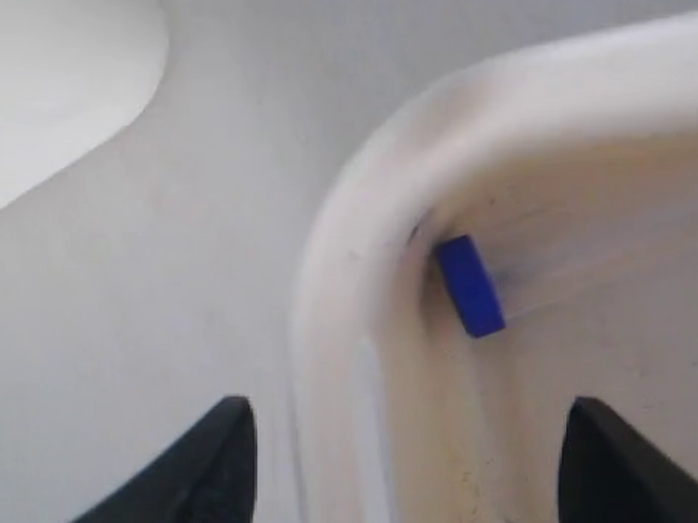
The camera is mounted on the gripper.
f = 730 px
What is the remaining forward travel for the fingers to reach the capped tube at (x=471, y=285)?
a: 0.12 meters b: 0.27 meters

a

What's the sideways correction so the jaws line up with the capped tube?
a: 0.02 meters to the left b: 0.02 meters to the right

b

